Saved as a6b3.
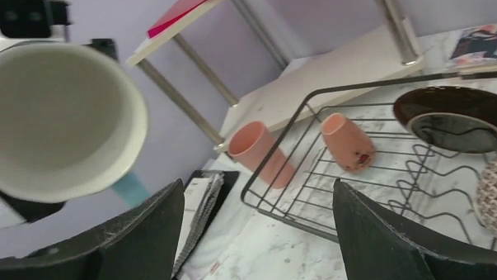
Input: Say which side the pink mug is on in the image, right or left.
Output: Right.
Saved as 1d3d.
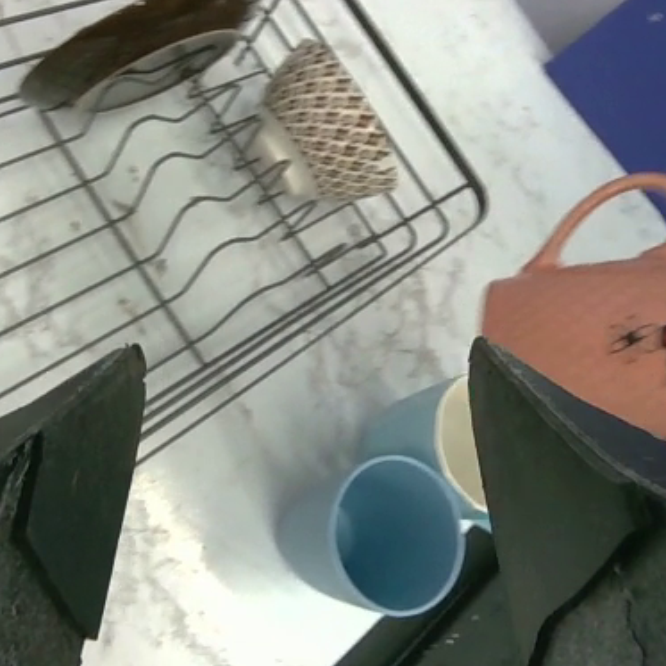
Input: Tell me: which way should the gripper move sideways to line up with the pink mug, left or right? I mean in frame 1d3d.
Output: Right.
